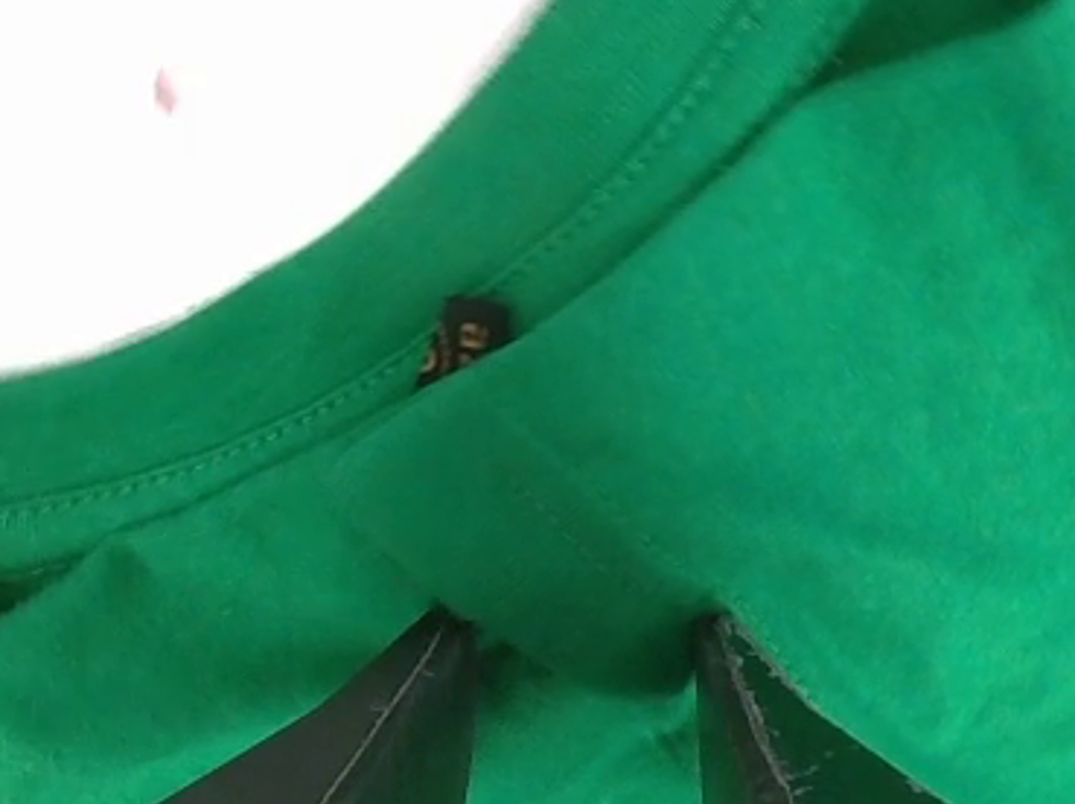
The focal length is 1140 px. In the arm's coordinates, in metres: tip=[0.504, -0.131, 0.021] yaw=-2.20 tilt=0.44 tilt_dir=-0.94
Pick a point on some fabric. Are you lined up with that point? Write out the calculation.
Fabric: at (1064, 321)
Where the gripper would land: (582, 633)
Offset right in the picture ≈ 0.061 m
Offset up in the picture ≈ 0.041 m
Picture right, in the arm's axes = (cos(yaw), sin(yaw)) = (cos(-2.20), sin(-2.20)) = (-0.589, -0.808)
Picture up, in the arm's axes = (-sin(yaw), cos(yaw)) = (0.808, -0.589)
Move = offset right * picture right + offset up * picture up = 0.061 * (-0.589, -0.808) + 0.041 * (0.808, -0.589) = (-0.003, -0.073) m
Target = tip + move = (0.504, -0.131) + (-0.003, -0.073) = (0.501, -0.204) m
Length of the move = sqrt((-0.003)^2 + (-0.073)^2) = 0.073 m
Lined up (within 0.02 m)? 0.073 >= 0.02, so no
